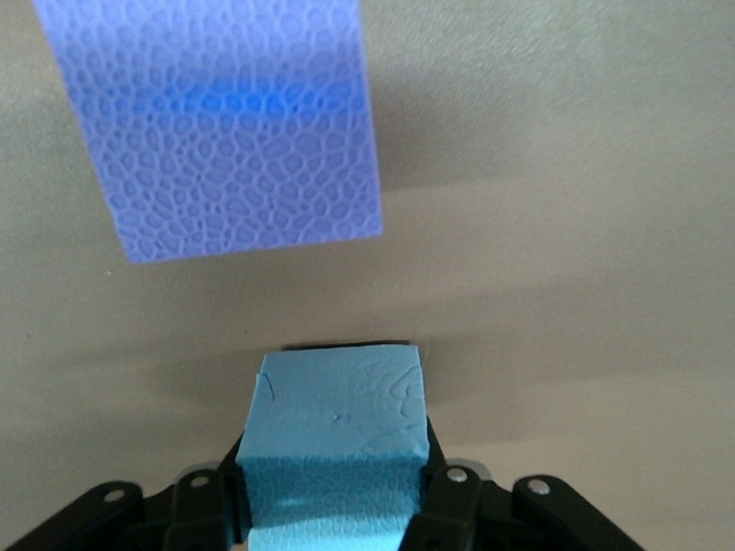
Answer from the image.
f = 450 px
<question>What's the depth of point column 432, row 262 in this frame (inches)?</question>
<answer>6.4in.</answer>
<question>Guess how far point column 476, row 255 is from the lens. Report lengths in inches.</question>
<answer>6.4in.</answer>
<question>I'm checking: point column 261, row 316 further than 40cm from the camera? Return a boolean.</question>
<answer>False</answer>
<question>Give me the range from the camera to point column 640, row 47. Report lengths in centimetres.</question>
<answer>13.4cm.</answer>
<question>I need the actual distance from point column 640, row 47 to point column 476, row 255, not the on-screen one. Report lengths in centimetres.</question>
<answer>8.1cm.</answer>
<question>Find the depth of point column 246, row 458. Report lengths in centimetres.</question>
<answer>12.4cm.</answer>
